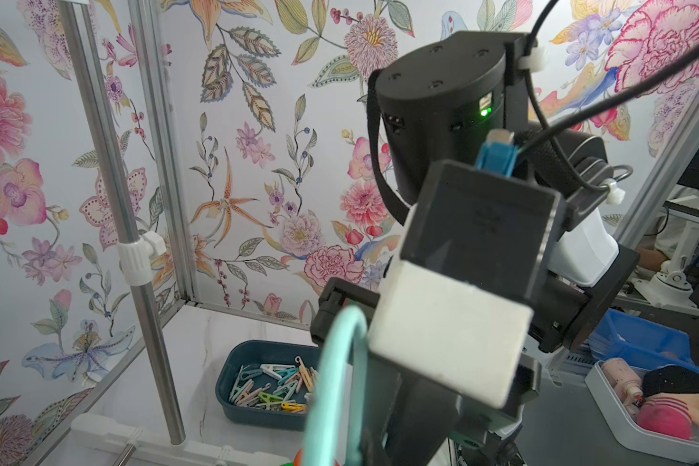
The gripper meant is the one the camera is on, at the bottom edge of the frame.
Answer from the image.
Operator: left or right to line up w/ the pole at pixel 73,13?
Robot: Left.
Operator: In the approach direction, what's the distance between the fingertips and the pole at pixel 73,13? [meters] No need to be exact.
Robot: About 0.24 m.
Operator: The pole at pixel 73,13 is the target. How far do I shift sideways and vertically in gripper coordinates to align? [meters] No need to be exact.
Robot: 0.21 m to the left; 0.14 m up.
